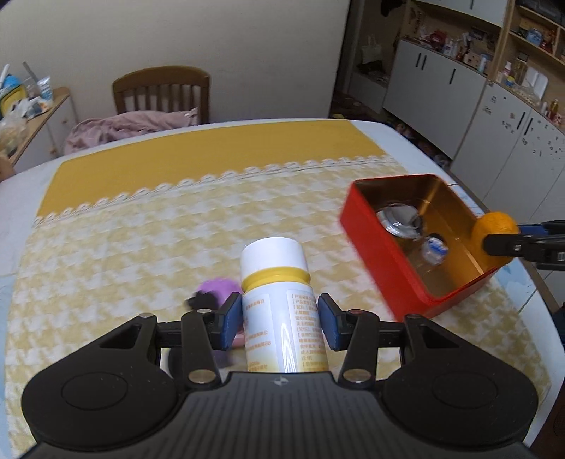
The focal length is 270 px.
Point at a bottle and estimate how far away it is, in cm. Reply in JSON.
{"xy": [281, 321], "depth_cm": 12.2}
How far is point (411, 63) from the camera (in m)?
1.820
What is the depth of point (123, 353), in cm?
6.2
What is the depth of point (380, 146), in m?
0.532
